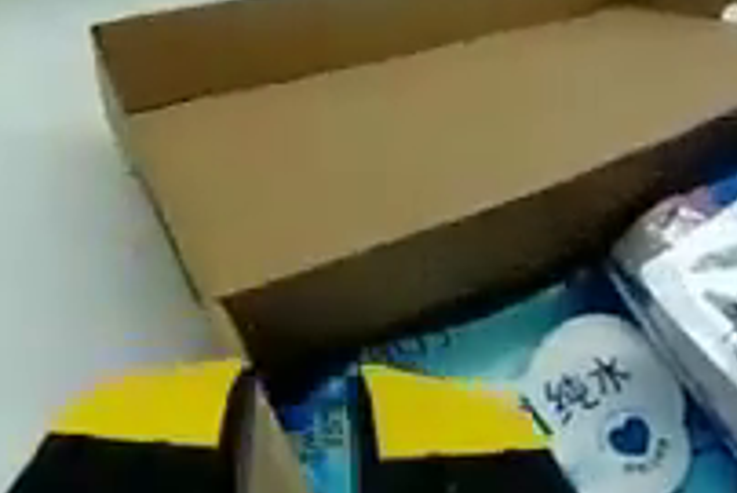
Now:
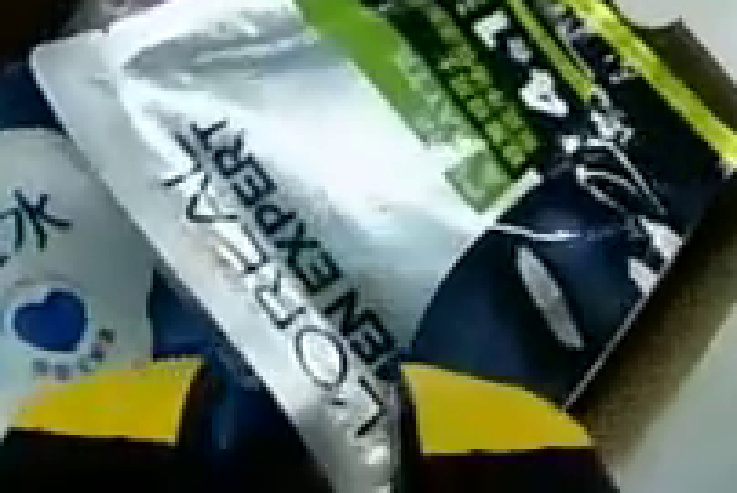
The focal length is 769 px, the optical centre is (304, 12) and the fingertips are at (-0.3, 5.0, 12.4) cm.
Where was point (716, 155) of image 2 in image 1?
out of view
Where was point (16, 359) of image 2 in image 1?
[613, 464]
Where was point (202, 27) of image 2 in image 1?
[725, 239]
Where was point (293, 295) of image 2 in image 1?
out of view
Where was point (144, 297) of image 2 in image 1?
[681, 415]
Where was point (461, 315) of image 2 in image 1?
out of view
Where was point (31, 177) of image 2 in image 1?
[603, 347]
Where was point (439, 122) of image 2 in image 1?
out of view
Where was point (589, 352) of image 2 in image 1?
out of view
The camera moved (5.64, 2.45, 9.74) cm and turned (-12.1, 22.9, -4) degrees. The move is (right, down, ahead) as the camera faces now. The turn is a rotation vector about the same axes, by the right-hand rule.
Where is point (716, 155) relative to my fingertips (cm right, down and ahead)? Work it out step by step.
Match in image 1: out of view, so can't triangulate
Depth: about 19.0 cm
Right of the camera: about 11.5 cm
Down from the camera: about 4.0 cm
Offset = (right, down, depth) - fingertips = (11.5, 4.0, 19.0) - (-0.3, 5.0, 12.4) = (11.8, -1.0, 6.6) cm
Between the fingers? no
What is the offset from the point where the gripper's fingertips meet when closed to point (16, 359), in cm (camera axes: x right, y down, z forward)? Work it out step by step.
Match in image 1: (613, 464)
Lens distortion: too large to triangulate
Depth: about 13.3 cm
Right of the camera: about -5.7 cm
Down from the camera: about 6.8 cm
Offset = (right, down, depth) - fingertips = (-5.7, 6.8, 13.3) - (-0.3, 5.0, 12.4) = (-5.4, 1.8, 0.9) cm
Between the fingers? no
